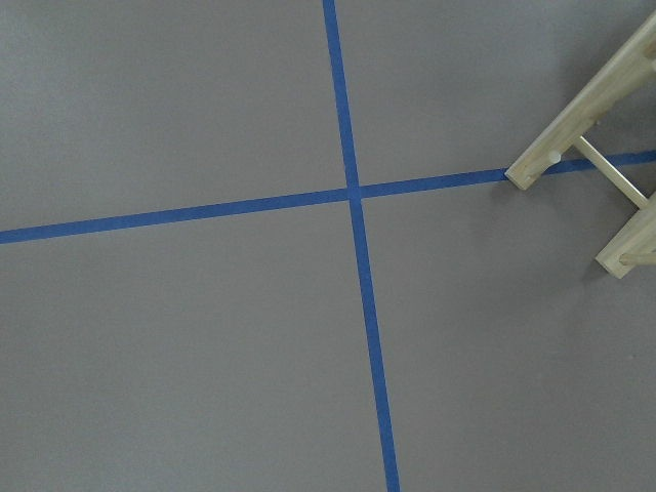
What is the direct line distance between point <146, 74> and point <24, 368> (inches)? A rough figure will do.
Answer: 10in
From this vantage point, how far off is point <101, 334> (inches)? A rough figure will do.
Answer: 14in
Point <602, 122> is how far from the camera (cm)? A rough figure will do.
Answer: 39cm
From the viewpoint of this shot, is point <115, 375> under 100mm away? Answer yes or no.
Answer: No
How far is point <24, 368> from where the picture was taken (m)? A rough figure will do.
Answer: 0.36m
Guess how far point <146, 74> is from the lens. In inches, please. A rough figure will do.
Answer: 15in
